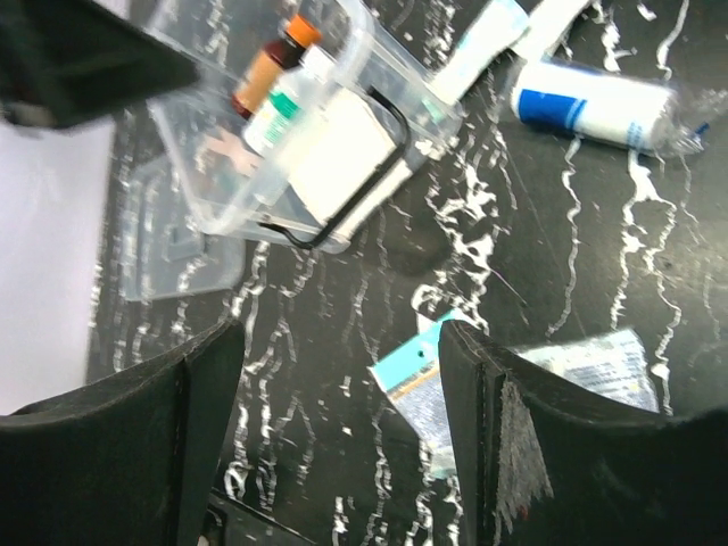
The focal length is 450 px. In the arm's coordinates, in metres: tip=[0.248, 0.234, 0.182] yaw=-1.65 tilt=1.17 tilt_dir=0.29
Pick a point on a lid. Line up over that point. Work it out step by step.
Lid: pixel (302, 31)
Going straight down, the gripper lands at: (521, 336)
Gap right in the image ≈ -0.156 m
Gap up in the image ≈ 0.260 m
Image right, in the arm's axes = (cos(yaw), sin(yaw)) = (cos(-1.65), sin(-1.65)) = (-0.079, -0.997)
Image up, in the arm's axes = (-sin(yaw), cos(yaw)) = (0.997, -0.079)
Move = gap right × image right + gap up × image up = -0.156 × (-0.079, -0.997) + 0.260 × (0.997, -0.079) = (0.272, 0.135) m
New position = tip + move = (0.248, 0.234) + (0.272, 0.135) = (0.520, 0.369) m
Length of the move = √(0.272² + 0.135²) = 0.304 m
Already lined up (within 0.02 m)? 0.304 ≥ 0.02, so no
